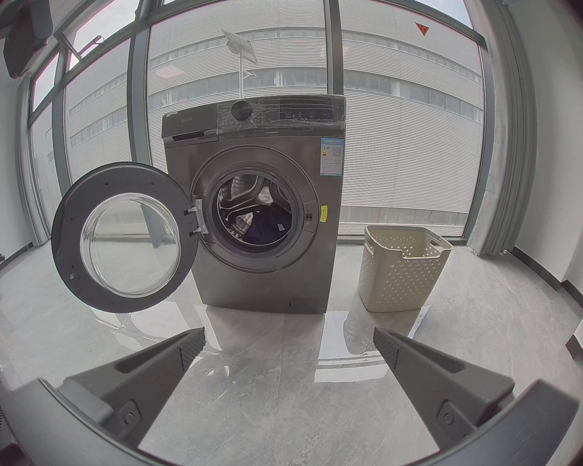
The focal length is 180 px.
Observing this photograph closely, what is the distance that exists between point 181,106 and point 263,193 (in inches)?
46.01

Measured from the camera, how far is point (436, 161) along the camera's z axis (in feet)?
3.803

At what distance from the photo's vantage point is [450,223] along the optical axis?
1394 mm

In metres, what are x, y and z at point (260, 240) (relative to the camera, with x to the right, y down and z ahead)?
(-0.120, 0.029, 0.696)

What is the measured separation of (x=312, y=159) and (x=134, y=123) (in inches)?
57.41

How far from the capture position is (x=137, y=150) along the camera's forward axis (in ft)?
3.456

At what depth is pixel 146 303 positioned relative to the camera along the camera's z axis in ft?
1.520

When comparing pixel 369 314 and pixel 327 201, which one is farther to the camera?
pixel 369 314

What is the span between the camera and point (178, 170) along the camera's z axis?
1.757 ft

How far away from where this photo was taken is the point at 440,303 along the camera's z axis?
0.782 metres

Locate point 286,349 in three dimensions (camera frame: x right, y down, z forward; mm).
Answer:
(-15, 445, 618)

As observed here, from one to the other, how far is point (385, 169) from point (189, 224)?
4.249 feet

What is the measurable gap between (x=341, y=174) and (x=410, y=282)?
1.813 ft

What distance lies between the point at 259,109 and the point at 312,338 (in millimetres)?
825

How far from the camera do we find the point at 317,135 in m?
0.478

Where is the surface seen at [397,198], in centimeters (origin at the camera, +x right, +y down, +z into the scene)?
(84.2, -27.3, 131.2)

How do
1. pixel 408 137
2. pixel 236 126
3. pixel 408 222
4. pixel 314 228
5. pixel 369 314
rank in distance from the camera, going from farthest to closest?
pixel 408 222
pixel 408 137
pixel 369 314
pixel 314 228
pixel 236 126

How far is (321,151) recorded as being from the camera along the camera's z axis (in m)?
0.499

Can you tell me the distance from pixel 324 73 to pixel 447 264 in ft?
5.330

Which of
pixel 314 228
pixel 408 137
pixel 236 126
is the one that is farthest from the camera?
pixel 408 137

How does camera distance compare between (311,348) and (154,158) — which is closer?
(311,348)

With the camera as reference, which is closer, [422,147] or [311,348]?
[311,348]

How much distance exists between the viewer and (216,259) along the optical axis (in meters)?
0.673
